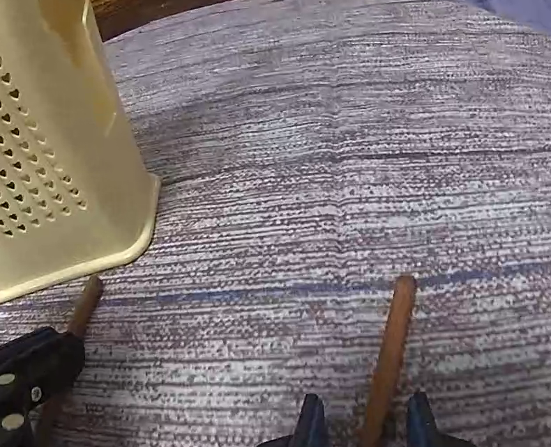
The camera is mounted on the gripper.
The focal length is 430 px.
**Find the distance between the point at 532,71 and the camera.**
24.4 cm.

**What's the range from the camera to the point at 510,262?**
14.0 cm.

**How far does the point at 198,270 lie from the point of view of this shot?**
17.7 cm.

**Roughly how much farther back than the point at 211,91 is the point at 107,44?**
20.6 cm.

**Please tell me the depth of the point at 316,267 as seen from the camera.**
16.3 cm.

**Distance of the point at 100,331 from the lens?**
16.7 cm.

